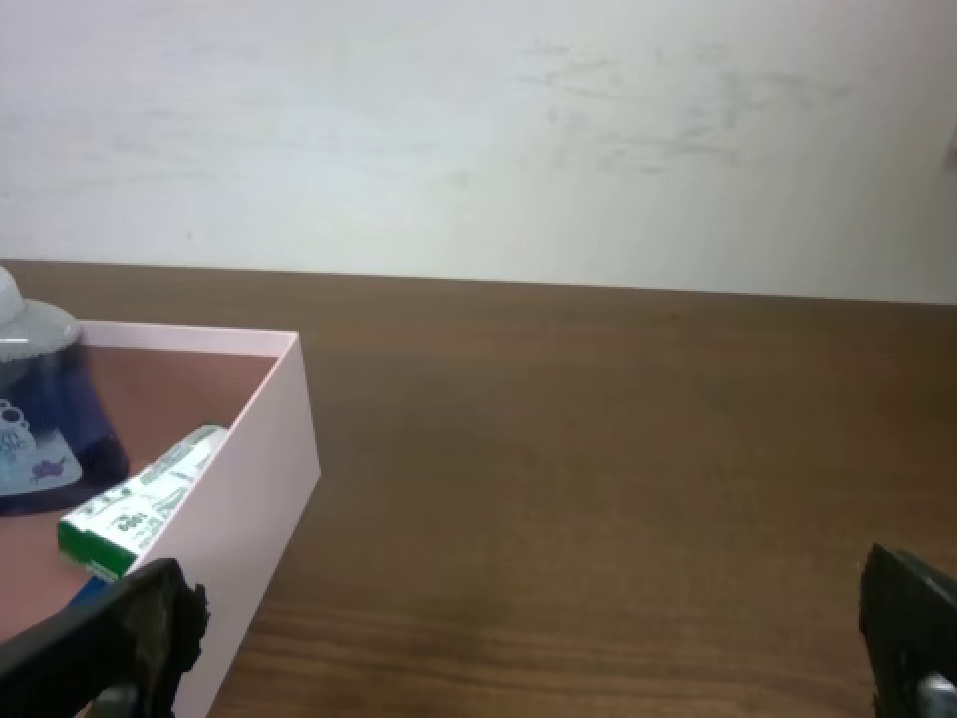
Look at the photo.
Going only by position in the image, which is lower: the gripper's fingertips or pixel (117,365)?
the gripper's fingertips
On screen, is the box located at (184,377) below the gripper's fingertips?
no
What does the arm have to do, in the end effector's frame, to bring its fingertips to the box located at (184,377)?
left: 16.9 cm; down: 8.1 cm; forward: 23.3 cm
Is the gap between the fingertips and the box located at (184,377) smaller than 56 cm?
yes
